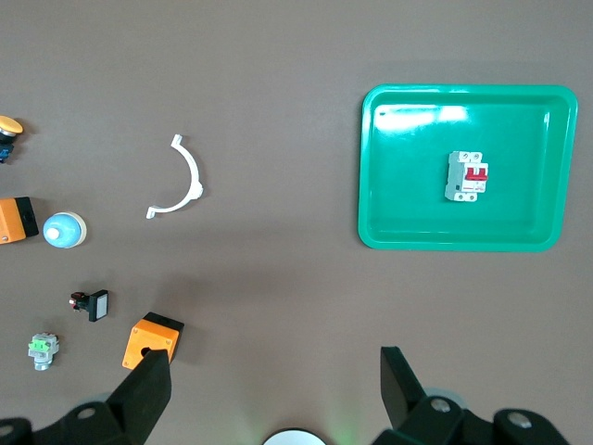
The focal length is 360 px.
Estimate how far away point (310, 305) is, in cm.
64.8
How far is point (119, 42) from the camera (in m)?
0.581
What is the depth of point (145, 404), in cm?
12.5
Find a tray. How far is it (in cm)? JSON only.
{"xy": [388, 213], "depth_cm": 61.3}
